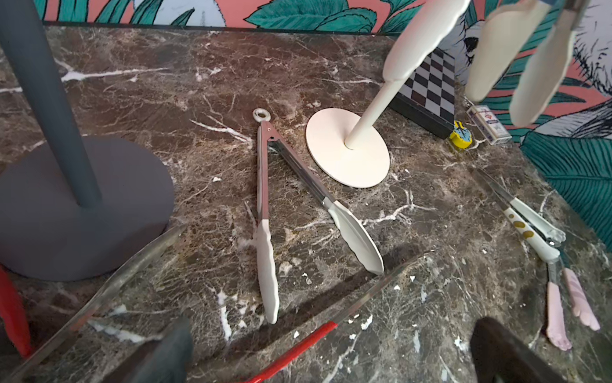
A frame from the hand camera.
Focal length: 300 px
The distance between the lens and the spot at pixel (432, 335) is 13.4 inches.
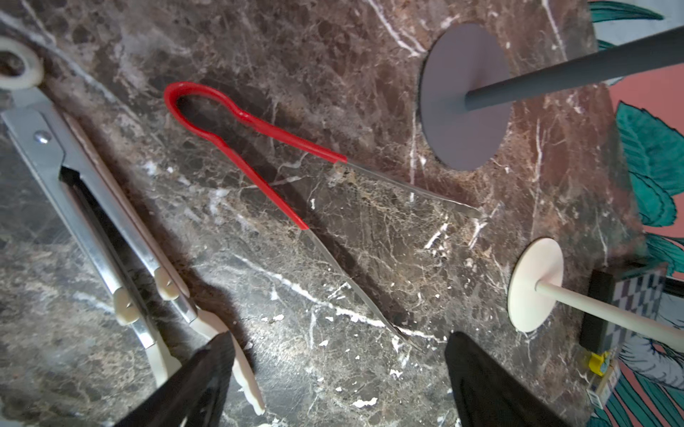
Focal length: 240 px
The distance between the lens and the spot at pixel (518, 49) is 11.4 inches.
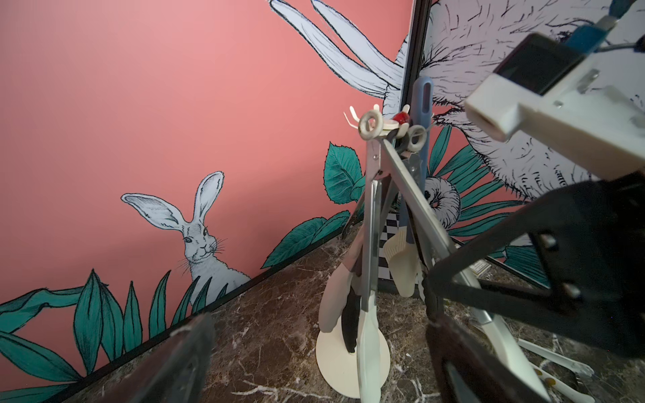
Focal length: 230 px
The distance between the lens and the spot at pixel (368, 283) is 7.7 inches.
